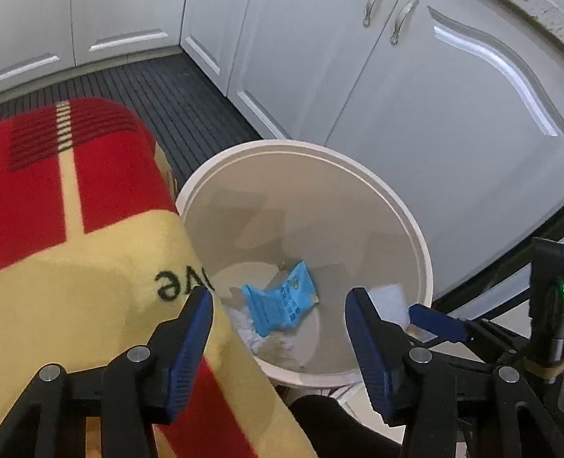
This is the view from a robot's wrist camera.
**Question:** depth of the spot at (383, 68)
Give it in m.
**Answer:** Its depth is about 0.519 m.

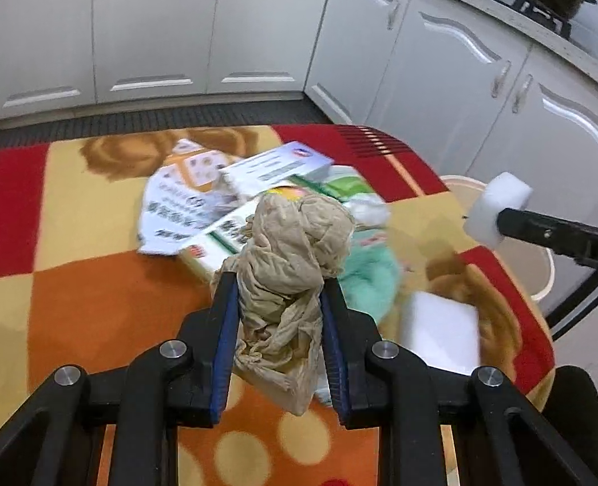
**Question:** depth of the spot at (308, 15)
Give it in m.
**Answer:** Its depth is about 1.220 m.

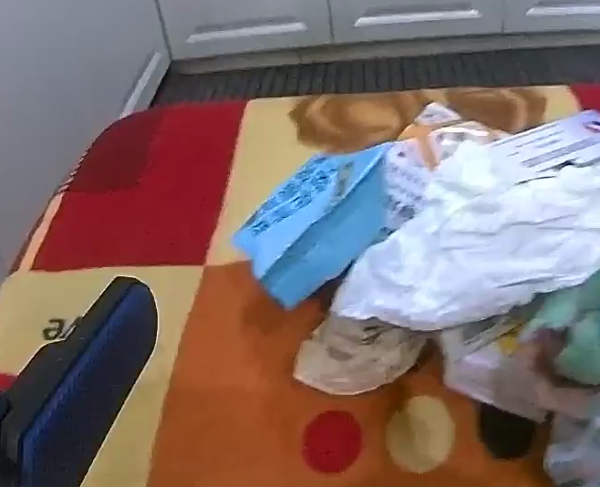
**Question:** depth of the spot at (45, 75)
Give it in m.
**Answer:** Its depth is about 0.839 m.

